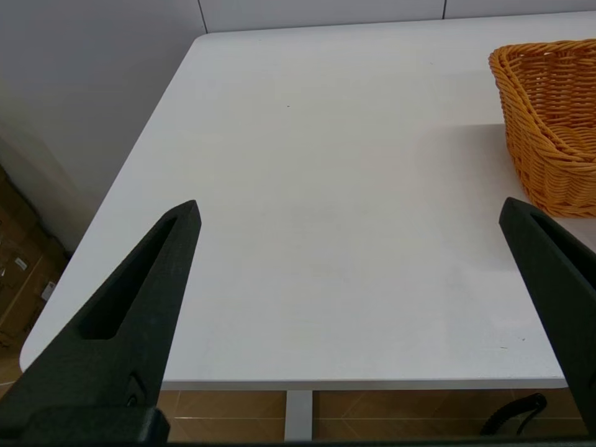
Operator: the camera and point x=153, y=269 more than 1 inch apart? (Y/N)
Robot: Y
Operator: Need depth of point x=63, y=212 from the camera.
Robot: 42.6 inches
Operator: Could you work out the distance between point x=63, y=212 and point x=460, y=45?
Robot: 40.0 inches
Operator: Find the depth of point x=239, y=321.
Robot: 12.2 inches
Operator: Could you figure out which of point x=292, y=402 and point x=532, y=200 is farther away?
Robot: point x=292, y=402
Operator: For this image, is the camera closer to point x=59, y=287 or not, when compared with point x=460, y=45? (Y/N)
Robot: Y
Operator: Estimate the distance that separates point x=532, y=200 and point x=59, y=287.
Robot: 16.6 inches
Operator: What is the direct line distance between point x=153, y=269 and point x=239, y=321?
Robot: 9.0 inches
